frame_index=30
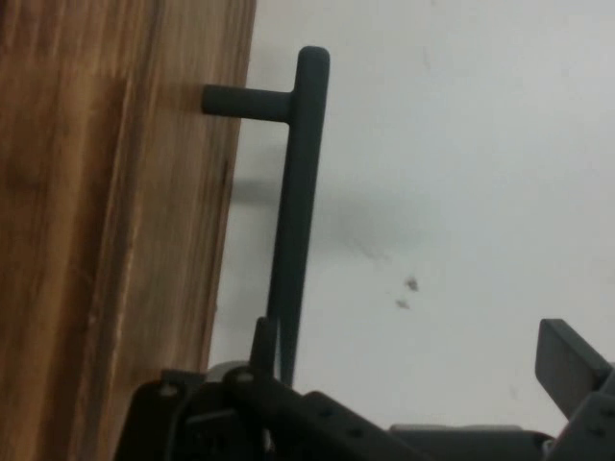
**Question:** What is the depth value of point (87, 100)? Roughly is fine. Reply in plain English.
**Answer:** Point (87, 100) is at a depth of 20 cm.

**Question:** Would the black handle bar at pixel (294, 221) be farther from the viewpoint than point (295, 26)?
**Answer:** Nope.

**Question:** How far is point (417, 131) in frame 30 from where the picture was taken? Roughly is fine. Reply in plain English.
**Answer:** Point (417, 131) in frame 30 appears at a camera distance of 33 cm.

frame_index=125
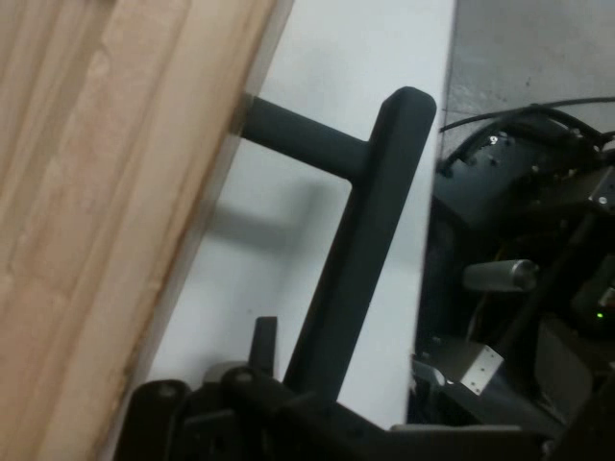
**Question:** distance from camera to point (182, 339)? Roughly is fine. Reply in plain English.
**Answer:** Seen from the camera, point (182, 339) lies at a depth of 24 cm.

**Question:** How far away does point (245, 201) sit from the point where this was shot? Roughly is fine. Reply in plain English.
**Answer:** The range from the camera to point (245, 201) is 25 cm.

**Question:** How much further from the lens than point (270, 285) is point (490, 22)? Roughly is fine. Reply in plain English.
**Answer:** With point (270, 285) set to zero depth, point (490, 22) sits at 64 cm.

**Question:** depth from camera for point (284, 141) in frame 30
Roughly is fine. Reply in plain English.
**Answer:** Point (284, 141) in frame 30 lies at roughly 34 cm from the camera.

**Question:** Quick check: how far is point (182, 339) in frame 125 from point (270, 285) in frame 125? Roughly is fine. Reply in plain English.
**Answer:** The real-world distance between point (182, 339) in frame 125 and point (270, 285) in frame 125 is approximately 4 cm.

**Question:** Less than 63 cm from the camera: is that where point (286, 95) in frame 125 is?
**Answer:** Yep.

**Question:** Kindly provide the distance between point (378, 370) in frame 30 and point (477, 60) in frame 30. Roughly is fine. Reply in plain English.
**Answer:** A straight line from point (378, 370) in frame 30 to point (477, 60) in frame 30 would be 18 cm long.

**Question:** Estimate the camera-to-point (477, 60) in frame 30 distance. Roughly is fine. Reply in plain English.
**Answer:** Along the camera's viewing axis, point (477, 60) in frame 30 is 33 cm out.

